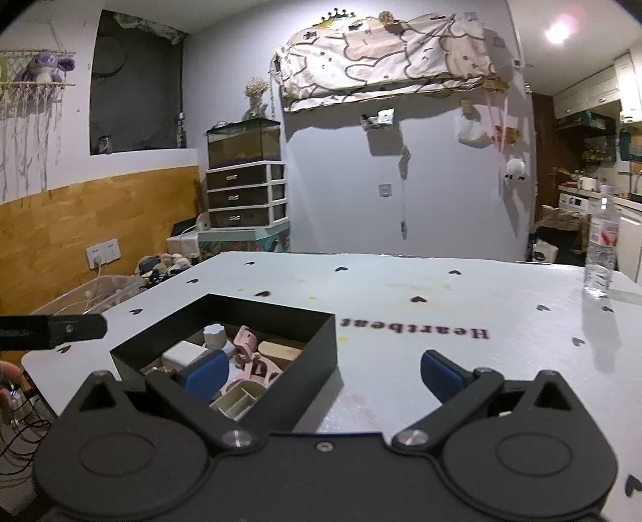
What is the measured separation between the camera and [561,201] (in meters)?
2.30

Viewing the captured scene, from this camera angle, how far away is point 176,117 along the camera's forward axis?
139.7 cm

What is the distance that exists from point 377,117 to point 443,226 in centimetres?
55.8

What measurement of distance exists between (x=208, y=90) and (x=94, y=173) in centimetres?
81.1

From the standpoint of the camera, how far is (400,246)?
52.41 inches

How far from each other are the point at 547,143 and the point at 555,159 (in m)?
0.20

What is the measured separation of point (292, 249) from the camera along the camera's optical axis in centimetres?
151.0

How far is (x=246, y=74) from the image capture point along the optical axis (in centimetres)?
124.9

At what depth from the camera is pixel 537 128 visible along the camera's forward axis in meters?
2.43

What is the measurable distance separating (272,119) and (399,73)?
649 millimetres

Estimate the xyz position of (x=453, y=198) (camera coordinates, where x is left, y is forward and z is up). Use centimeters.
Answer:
(-54.6, 118.5, 34.7)

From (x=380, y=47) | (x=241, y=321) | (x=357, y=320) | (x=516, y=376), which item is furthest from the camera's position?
(x=380, y=47)

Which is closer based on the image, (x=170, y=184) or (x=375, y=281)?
(x=375, y=281)

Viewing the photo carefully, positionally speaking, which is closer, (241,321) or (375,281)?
(241,321)

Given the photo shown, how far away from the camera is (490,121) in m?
1.00

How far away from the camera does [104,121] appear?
93.7 cm

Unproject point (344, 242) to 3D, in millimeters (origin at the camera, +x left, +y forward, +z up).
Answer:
(-78, 1415, 170)

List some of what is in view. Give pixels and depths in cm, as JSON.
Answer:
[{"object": "white table", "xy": [401, 305], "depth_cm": 49.7}, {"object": "white block", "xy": [182, 353], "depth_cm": 33.1}]
